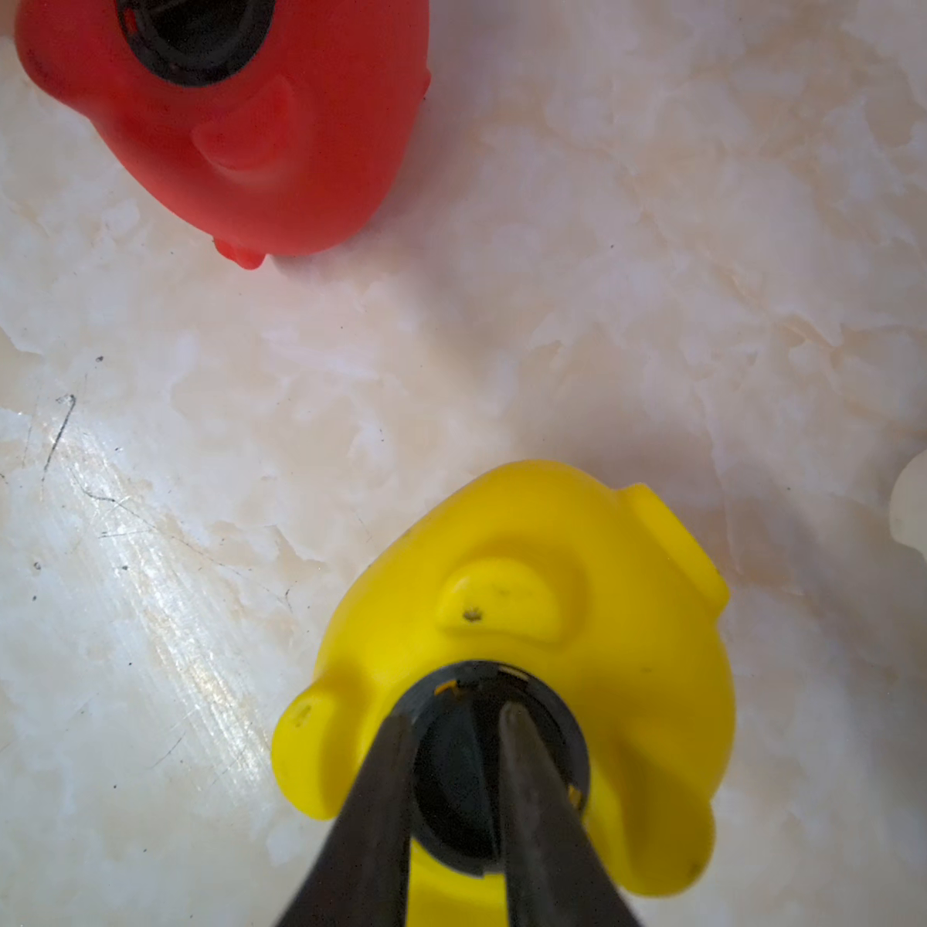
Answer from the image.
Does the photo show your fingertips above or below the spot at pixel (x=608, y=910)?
above

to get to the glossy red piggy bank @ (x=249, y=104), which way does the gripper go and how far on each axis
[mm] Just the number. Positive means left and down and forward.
(+53, -101, +91)

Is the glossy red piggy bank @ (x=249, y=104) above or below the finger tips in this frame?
above

